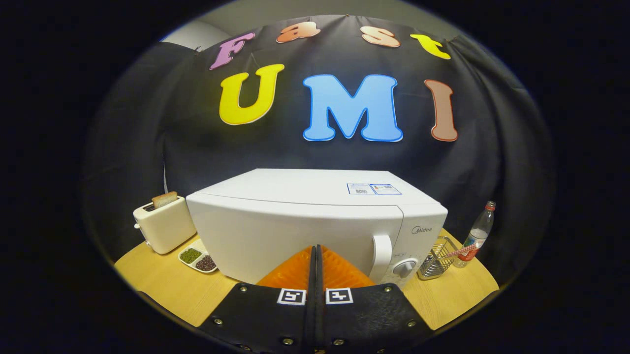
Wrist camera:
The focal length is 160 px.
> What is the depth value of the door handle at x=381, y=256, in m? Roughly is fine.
0.15
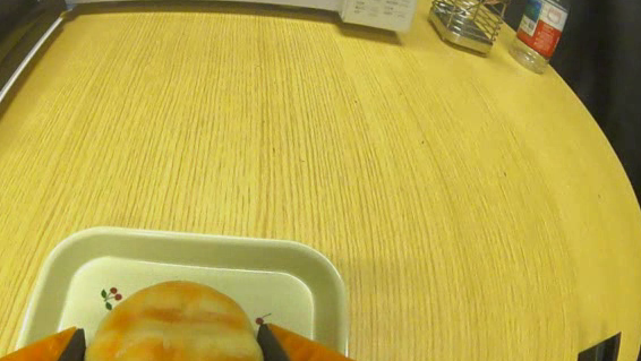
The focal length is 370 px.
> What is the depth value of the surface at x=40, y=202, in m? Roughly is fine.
0.17
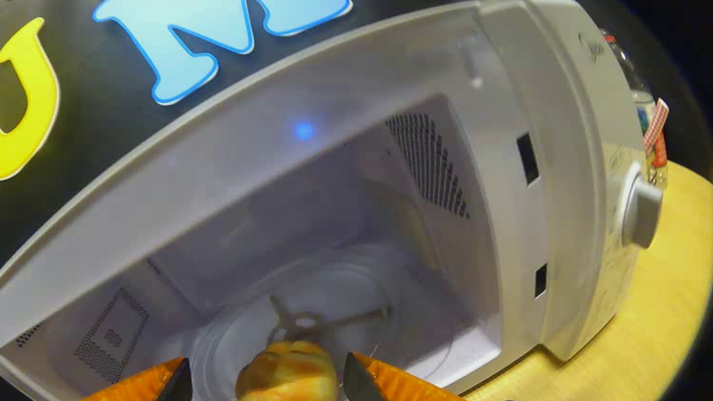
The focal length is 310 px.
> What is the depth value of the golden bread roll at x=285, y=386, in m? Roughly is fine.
0.13
